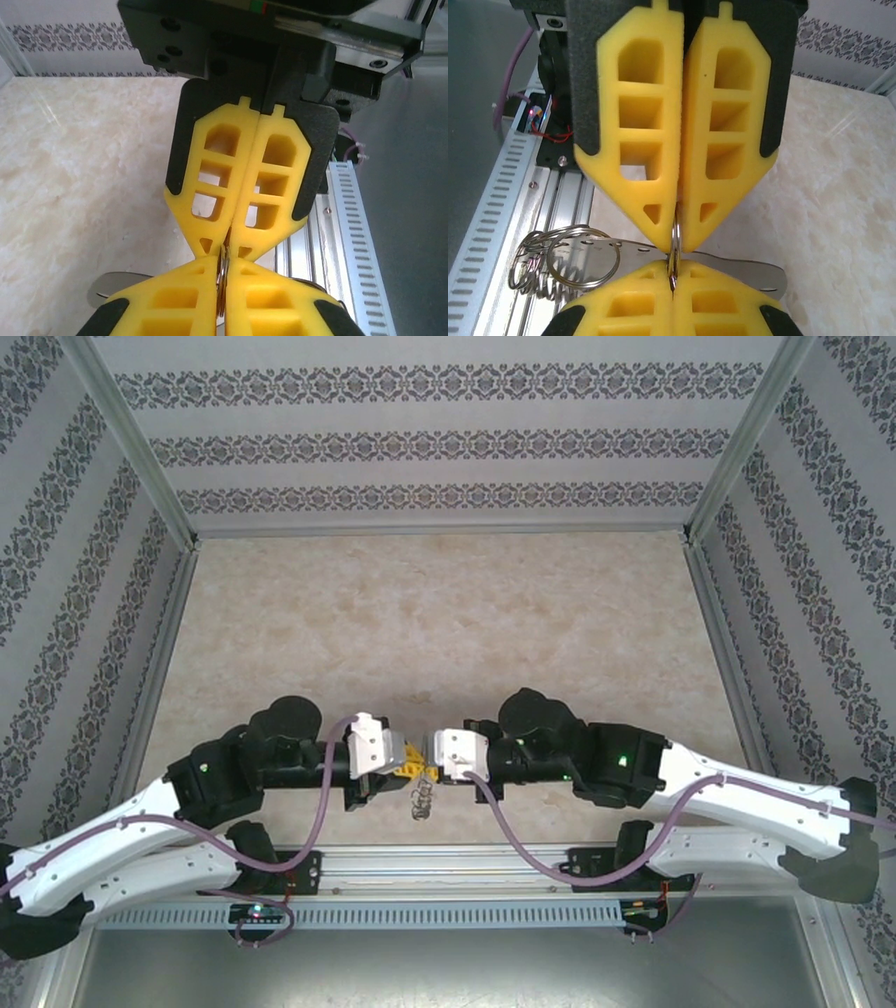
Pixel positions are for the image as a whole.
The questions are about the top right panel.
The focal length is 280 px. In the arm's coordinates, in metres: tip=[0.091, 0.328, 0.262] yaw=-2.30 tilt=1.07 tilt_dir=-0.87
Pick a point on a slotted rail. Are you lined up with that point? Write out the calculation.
Slotted rail: pixel (497, 210)
Spot straight below the gripper: (673, 275)
Gap right in the image ≈ -0.152 m
Gap up in the image ≈ 0.124 m
Image right, in the arm's axes = (cos(yaw), sin(yaw)) = (cos(-2.30), sin(-2.30)) = (-0.666, -0.746)
Image up, in the arm's axes = (-sin(yaw), cos(yaw)) = (0.746, -0.666)
Move = gap right × image right + gap up × image up = -0.152 × (-0.666, -0.746) + 0.124 × (0.746, -0.666) = (0.194, 0.031) m
New position = tip + move = (0.091, 0.328) + (0.194, 0.031) = (0.285, 0.359) m
Distance to move = √(0.194² + 0.031²) = 0.196 m
Lined up (within 0.02 m)? 0.196 ≥ 0.02, so no
